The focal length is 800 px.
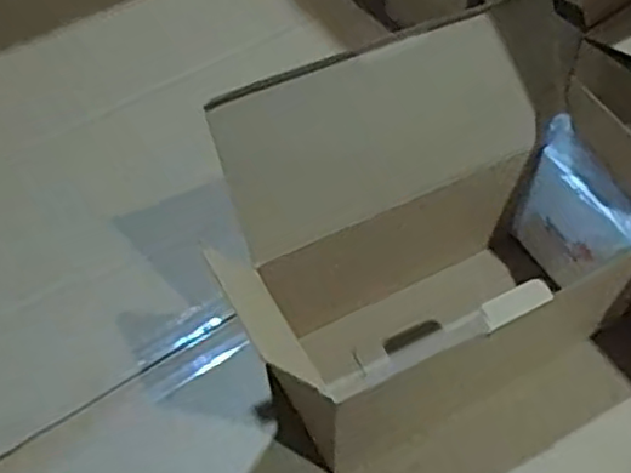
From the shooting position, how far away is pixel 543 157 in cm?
47.5

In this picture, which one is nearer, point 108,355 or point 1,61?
point 108,355

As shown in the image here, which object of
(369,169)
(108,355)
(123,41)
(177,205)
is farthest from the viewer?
(123,41)

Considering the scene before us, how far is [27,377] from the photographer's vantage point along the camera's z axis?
48.9 centimetres

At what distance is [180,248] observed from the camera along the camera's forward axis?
0.538m

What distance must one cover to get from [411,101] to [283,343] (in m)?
0.147

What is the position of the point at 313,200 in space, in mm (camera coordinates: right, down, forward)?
(-1, -19, 425)

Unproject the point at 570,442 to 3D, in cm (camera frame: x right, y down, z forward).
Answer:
(14.7, 11.8, 45.2)

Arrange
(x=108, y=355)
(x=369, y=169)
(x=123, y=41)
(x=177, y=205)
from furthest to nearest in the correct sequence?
(x=123, y=41)
(x=177, y=205)
(x=108, y=355)
(x=369, y=169)

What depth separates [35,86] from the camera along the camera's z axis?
62.1 cm

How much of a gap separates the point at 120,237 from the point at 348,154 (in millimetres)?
195

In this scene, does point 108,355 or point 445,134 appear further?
point 108,355

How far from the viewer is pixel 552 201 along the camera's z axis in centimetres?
48.2

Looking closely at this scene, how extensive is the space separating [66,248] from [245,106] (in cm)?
21.6

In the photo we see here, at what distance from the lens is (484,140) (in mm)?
447

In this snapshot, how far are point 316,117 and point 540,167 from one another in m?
0.157

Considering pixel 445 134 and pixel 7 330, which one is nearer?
pixel 445 134

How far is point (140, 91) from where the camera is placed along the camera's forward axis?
612 millimetres

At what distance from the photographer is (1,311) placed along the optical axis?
51.8 centimetres

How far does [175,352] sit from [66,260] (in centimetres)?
10.4

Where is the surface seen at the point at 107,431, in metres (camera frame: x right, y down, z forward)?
(-0.119, 0.111, 0.468)

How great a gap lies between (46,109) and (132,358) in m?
0.220

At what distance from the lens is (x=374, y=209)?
0.442 meters
